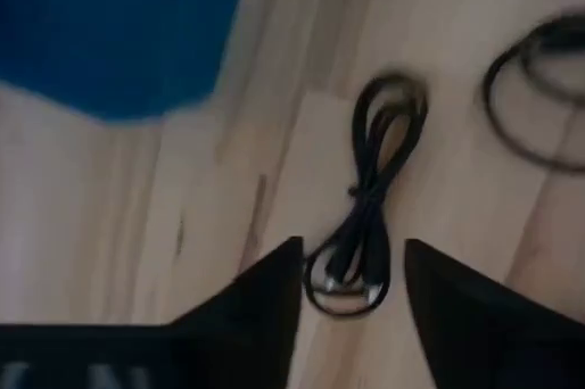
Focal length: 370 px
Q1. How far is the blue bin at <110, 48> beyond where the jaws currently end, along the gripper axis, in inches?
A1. Roughly 4.6 in

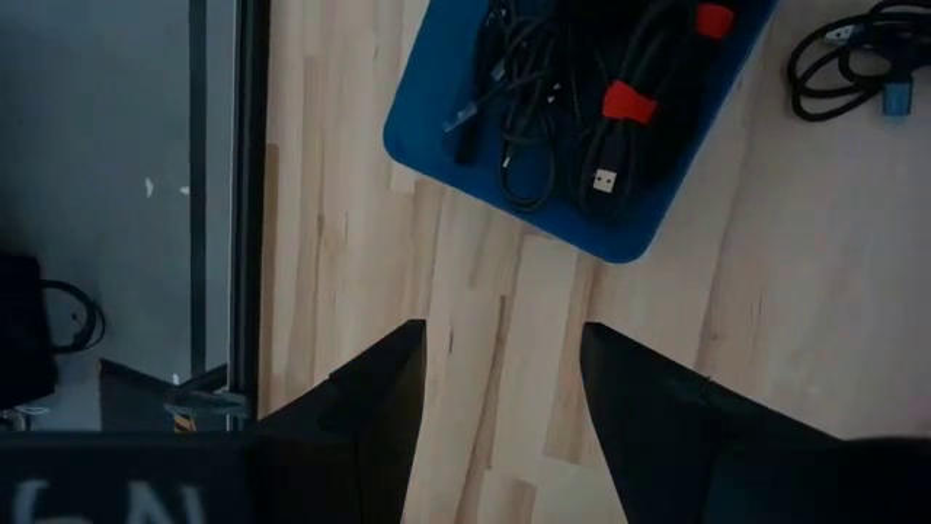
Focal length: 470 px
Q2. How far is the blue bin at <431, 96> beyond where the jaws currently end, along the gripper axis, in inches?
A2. Roughly 10.0 in

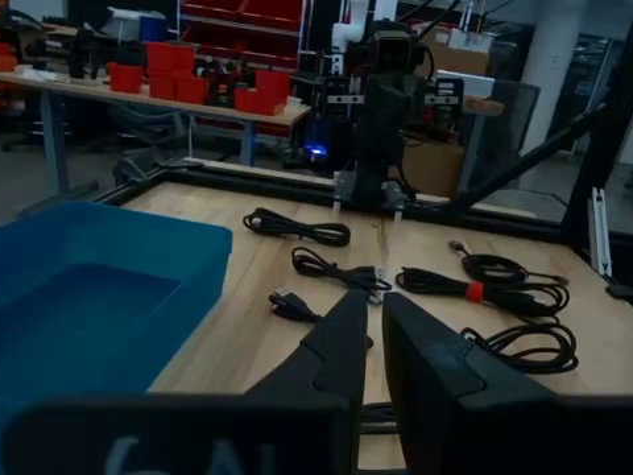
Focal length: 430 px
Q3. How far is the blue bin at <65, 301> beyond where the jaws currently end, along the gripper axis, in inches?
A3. Roughly 10.2 in

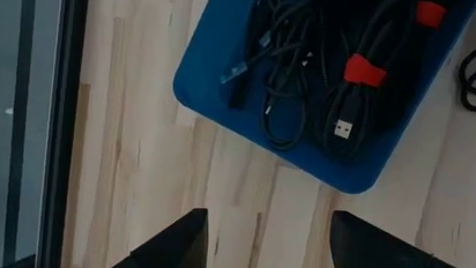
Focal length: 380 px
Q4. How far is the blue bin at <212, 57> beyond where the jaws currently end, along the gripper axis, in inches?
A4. Roughly 10.0 in

